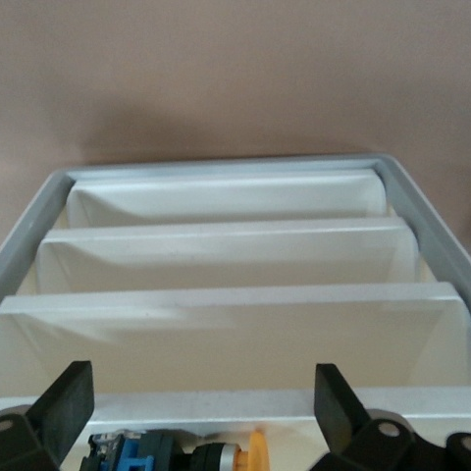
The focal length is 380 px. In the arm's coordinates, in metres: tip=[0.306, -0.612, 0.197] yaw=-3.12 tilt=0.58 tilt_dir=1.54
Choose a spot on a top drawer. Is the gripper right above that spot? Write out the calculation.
Top drawer: pixel (235, 404)
Where the gripper would land: (204, 383)
Gap right in the image ≈ 0.014 m
Gap up in the image ≈ -0.001 m
Image right, in the arm's axes = (cos(yaw), sin(yaw)) = (cos(-3.12), sin(-3.12)) = (-1.000, -0.022)
Image up, in the arm's axes = (-sin(yaw), cos(yaw)) = (0.022, -1.000)
Move = gap right × image right + gap up × image up = 0.014 × (-1.000, -0.022) + (-0.001) × (0.022, -1.000) = (-0.014, 0.001) m
New position = tip + move = (0.306, -0.612) + (-0.014, 0.001) = (0.292, -0.611) m
Length of the move = √((-0.014)² + 0.001²) = 0.014 m
Lined up (within 0.02 m)? 0.014 < 0.02, so yes
